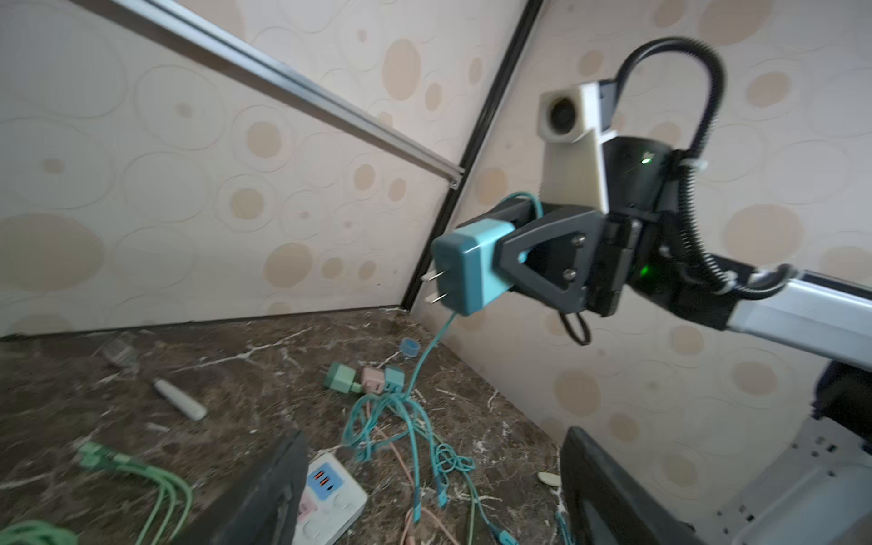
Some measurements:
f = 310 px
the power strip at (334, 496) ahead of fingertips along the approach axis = 0.148 m.
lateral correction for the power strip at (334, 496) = Left.
